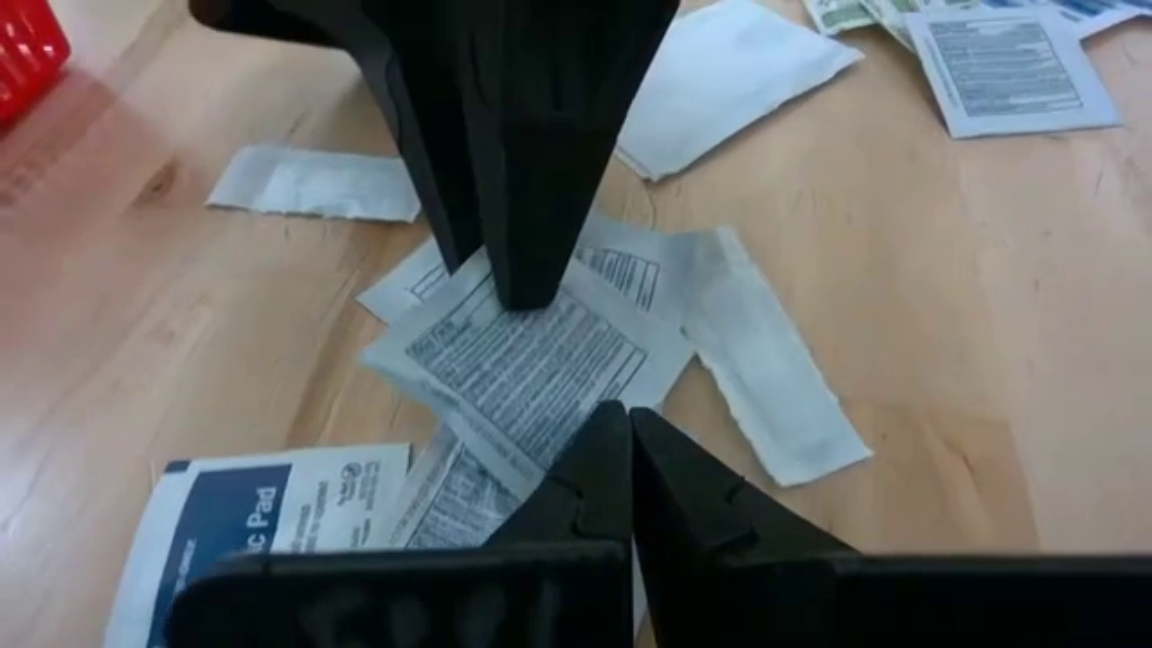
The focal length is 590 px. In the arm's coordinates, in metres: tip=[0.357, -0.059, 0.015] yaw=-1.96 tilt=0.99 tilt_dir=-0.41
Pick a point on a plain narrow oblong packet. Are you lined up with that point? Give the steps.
Plain narrow oblong packet: pixel (789, 416)
Going straight down, the gripper lands at: (631, 446)
Offset right in the picture ≈ 0.032 m
Offset up in the picture ≈ 0.006 m
Picture right, in the arm's axes = (cos(yaw), sin(yaw)) = (cos(-1.96), sin(-1.96)) = (-0.379, -0.925)
Picture up, in the arm's axes = (-sin(yaw), cos(yaw)) = (0.925, -0.379)
Move = offset right × picture right + offset up × picture up = 0.032 × (-0.379, -0.925) + 0.006 × (0.925, -0.379) = (-0.007, -0.032) m
Target = tip + move = (0.357, -0.059) + (-0.007, -0.032) = (0.350, -0.091) m
Distance to move = √((-0.007)² + (-0.032)²) = 0.033 m
Lined up (within 0.02 m)? 0.033 ≥ 0.02, so no
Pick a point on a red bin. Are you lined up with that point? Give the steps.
Red bin: pixel (33, 44)
Going straight down, the gripper lands at: (631, 446)
Offset right in the picture ≈ -0.175 m
Offset up in the picture ≈ 0.125 m
Picture right, in the arm's axes = (cos(yaw), sin(yaw)) = (cos(-1.96), sin(-1.96)) = (-0.379, -0.925)
Picture up, in the arm's axes = (-sin(yaw), cos(yaw)) = (0.925, -0.379)
Move = offset right × picture right + offset up × picture up = -0.175 × (-0.379, -0.925) + 0.125 × (0.925, -0.379) = (0.182, 0.114) m
Target = tip + move = (0.357, -0.059) + (0.182, 0.114) = (0.539, 0.055) m
Distance to move = √(0.182² + 0.114²) = 0.215 m
Lined up (within 0.02 m)? 0.215 ≥ 0.02, so no
